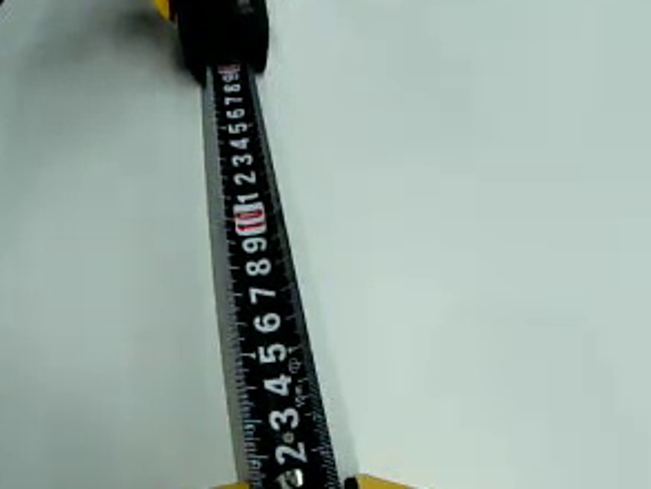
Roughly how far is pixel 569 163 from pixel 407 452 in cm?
15.9

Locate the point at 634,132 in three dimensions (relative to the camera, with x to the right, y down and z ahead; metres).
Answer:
(0.181, -0.066, 0.227)

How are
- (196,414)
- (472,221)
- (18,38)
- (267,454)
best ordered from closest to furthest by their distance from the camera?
(267,454) < (196,414) < (472,221) < (18,38)

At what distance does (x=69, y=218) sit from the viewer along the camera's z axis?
0.185 meters

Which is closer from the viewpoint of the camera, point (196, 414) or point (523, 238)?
point (196, 414)

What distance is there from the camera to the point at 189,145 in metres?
0.208

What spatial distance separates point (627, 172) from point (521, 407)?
0.145 metres

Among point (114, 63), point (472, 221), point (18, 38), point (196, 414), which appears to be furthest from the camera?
point (18, 38)

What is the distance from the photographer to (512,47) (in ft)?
0.865

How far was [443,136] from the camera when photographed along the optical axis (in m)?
0.214

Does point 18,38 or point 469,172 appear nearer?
point 469,172

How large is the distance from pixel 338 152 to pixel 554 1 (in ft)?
0.859

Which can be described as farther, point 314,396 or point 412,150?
point 412,150

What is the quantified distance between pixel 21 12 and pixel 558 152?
42.4cm

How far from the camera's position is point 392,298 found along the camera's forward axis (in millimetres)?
167

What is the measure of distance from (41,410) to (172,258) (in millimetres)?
77

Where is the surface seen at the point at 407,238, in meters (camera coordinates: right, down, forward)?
(0.032, -0.002, 0.181)

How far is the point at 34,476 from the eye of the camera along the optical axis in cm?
12.5

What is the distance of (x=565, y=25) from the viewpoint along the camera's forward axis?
289 millimetres

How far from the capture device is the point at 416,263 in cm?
17.6

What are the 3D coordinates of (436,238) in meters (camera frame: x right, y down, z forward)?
(0.044, -0.002, 0.182)

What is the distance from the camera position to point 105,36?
0.883 feet

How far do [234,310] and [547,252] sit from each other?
127 millimetres
